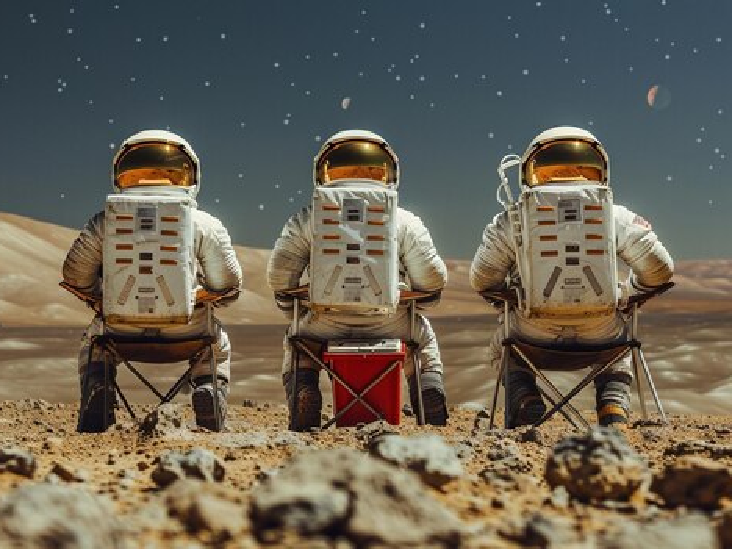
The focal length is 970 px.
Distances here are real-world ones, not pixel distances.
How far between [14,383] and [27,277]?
3395cm

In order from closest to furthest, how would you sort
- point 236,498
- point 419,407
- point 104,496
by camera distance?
1. point 236,498
2. point 104,496
3. point 419,407

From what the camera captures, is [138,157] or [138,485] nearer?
[138,485]

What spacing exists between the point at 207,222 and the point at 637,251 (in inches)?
92.1

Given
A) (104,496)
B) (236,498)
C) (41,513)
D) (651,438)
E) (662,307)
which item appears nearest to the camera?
(41,513)

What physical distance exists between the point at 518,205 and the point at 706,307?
43.7 metres

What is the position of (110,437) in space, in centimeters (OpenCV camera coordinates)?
(-121, 77, 456)

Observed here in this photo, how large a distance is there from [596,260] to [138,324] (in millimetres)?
2376

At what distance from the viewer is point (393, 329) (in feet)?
17.6

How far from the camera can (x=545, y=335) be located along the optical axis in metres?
5.19

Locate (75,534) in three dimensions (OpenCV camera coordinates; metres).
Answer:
(-0.49, 0.44, 1.61)

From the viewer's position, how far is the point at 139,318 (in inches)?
197

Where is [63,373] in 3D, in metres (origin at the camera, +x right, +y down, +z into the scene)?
(-2.93, 0.95, 9.28)

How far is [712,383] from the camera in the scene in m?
8.21

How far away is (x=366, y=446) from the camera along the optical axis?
3.95m

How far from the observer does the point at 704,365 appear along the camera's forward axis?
9331 mm

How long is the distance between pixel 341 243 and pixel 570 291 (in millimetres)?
1174

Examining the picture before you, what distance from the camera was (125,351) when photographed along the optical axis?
5408 millimetres

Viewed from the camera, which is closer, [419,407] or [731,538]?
[731,538]

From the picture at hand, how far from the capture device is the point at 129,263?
4996 millimetres

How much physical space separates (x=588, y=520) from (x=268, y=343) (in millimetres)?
14969

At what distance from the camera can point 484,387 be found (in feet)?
28.2

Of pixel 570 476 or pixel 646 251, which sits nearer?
pixel 570 476
